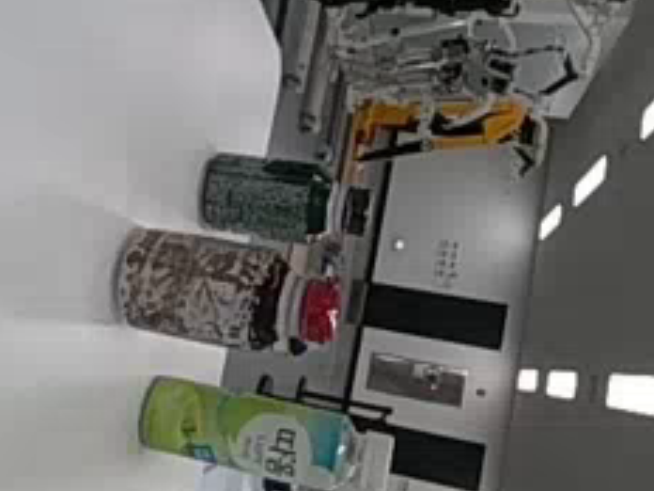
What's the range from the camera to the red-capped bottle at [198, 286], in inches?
About 13.8 inches.
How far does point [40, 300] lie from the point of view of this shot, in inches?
11.7 inches from the camera.
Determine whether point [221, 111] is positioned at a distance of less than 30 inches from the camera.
yes
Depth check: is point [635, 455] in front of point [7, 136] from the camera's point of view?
no
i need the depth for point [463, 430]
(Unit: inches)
I'd say 370.0 inches.
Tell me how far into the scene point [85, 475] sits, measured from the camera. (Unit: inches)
Roughly 14.4 inches from the viewpoint.
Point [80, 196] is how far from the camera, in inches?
12.6 inches.
